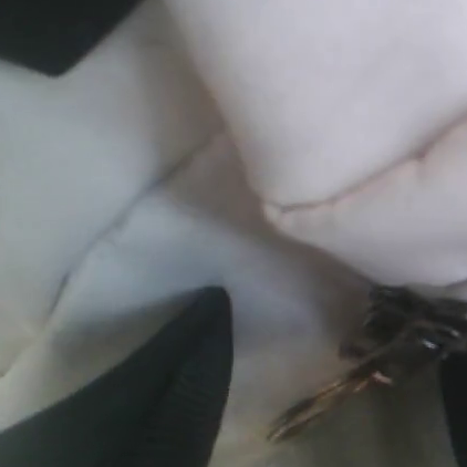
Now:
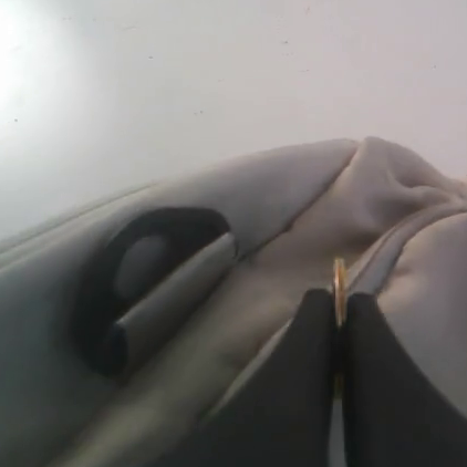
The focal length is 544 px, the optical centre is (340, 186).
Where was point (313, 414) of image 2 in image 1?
on the gripper
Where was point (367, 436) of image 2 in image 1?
on the gripper
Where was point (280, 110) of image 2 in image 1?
out of view
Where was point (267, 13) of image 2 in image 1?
out of view
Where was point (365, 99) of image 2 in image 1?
out of view
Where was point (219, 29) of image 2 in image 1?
out of view
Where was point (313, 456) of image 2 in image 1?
on the gripper
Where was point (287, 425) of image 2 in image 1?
on the gripper
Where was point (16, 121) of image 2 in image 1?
out of view
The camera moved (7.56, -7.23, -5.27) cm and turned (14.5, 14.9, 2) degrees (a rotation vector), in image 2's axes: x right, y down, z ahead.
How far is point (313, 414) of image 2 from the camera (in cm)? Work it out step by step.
In image 1: it moves with the camera, so can't triangulate
Estimated depth ≈ 7.3 cm
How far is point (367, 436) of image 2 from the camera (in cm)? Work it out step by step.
In image 1: it moves with the camera, so can't triangulate
Estimated depth ≈ 7.1 cm
